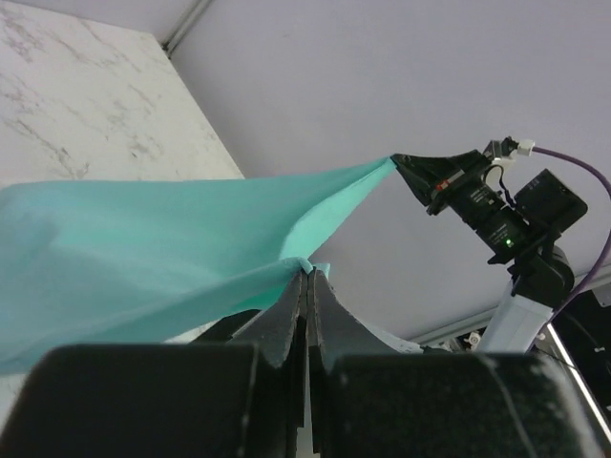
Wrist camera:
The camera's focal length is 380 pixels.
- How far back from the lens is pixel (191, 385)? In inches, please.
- It's 1.2in away.
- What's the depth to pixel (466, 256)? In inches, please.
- I'd estimate 33.6in.
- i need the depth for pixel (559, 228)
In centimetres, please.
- It's about 46.7cm away.
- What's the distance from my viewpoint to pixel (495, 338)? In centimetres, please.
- 53.0cm or so.
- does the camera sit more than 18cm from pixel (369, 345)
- no
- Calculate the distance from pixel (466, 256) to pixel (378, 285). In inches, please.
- approx 9.1in
